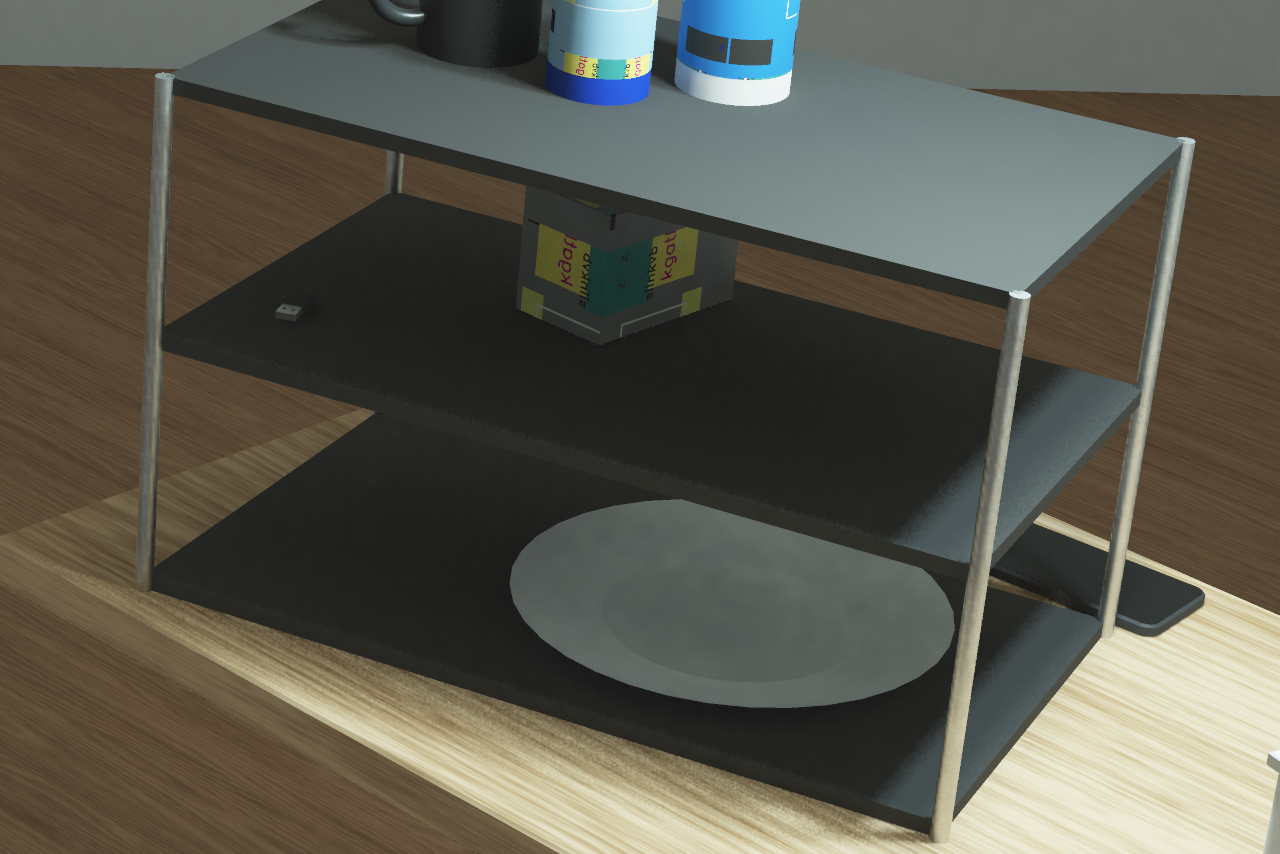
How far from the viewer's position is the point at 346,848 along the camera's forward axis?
3.590 metres

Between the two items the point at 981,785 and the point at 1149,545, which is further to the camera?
the point at 1149,545

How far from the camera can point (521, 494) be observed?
86.63 inches

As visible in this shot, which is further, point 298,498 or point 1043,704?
point 298,498

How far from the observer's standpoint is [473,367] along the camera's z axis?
1.994 meters

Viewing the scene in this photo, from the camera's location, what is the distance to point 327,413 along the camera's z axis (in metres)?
4.526

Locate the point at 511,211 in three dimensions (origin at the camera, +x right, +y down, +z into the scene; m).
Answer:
(-0.187, -0.313, 5.220)

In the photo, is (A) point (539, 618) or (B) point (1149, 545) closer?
(A) point (539, 618)

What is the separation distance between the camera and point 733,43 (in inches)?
77.29

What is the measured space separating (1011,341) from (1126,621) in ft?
1.333

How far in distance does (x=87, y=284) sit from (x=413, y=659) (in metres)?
2.915

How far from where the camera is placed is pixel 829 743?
195.4 centimetres

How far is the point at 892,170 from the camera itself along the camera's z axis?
75.07 inches

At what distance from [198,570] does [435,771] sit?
9.48 inches

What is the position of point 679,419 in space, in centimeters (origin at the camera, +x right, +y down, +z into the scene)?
(2.1, -0.4, 195.7)

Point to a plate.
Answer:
(728, 607)

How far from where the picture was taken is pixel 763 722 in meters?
1.968

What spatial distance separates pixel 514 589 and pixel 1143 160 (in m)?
0.428
